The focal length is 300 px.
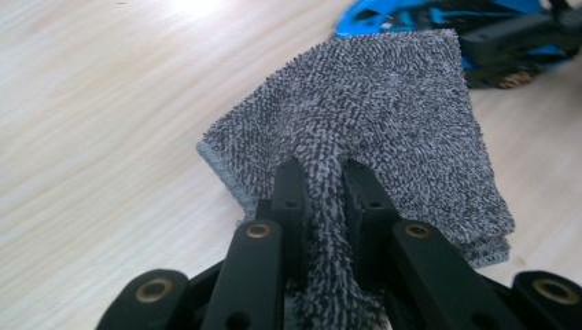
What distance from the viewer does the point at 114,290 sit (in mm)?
165

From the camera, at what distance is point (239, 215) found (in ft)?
0.59

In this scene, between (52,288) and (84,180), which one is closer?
(52,288)

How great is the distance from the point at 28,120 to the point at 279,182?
215mm

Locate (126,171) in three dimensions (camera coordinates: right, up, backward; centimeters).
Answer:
(-10.4, -0.4, -18.7)

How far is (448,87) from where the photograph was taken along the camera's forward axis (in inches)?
4.09

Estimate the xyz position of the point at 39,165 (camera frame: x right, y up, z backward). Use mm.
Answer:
(-161, 0, -188)

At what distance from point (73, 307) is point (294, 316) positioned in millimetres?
155

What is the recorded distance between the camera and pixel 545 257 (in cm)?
17.3

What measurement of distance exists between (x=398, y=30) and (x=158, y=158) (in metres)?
0.18

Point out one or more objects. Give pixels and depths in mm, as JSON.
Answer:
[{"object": "cloth", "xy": [383, 129], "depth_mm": 94}]

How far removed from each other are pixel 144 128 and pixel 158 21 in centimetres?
9.0

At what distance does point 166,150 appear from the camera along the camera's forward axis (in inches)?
7.57

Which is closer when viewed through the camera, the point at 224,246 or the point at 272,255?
the point at 272,255

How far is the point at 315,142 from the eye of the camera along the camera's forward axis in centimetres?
8.6

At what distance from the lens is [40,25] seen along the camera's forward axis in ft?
0.73

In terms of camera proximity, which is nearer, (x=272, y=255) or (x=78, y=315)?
(x=272, y=255)

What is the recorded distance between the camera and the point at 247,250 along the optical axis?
0.201 feet
